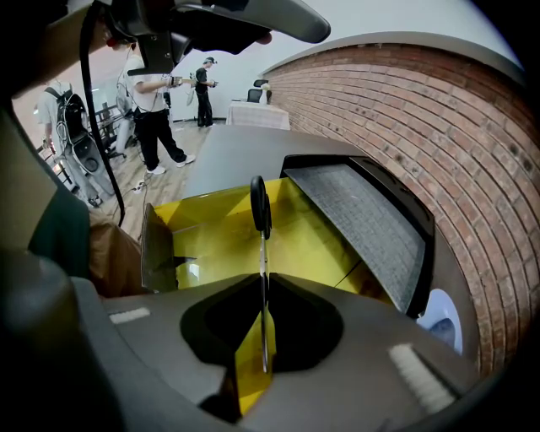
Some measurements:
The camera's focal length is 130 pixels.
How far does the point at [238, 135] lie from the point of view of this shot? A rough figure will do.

0.40 metres

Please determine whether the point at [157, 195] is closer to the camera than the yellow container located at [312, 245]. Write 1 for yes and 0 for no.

0

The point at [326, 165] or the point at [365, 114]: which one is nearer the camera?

The point at [326, 165]

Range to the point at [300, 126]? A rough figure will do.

1.24 metres

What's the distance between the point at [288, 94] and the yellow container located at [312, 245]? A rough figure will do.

2.07 metres

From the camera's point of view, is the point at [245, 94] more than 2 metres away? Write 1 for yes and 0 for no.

1

